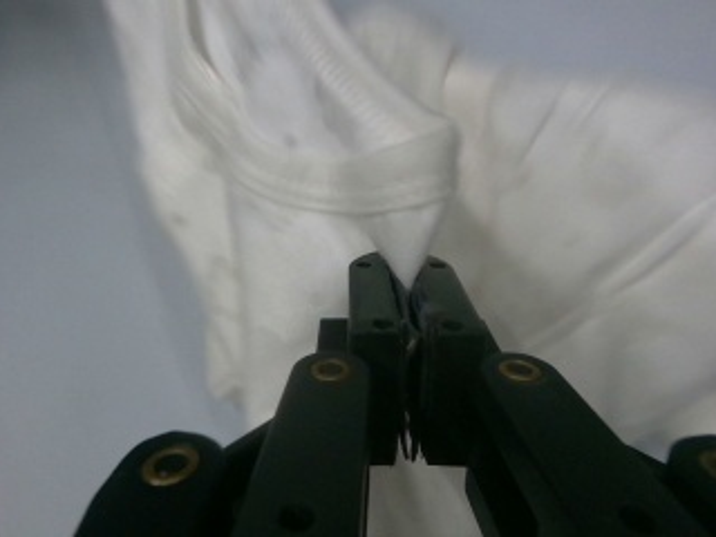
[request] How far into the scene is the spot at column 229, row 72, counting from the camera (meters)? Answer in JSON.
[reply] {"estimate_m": 0.163}
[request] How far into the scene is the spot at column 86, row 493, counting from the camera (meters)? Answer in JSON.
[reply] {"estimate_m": 0.156}
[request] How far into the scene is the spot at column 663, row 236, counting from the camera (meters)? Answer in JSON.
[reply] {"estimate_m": 0.112}
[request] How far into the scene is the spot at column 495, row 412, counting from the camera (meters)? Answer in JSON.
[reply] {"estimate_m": 0.063}
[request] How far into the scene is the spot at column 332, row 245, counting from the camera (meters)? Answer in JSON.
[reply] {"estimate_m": 0.132}
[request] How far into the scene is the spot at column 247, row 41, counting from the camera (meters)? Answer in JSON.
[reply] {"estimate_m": 0.164}
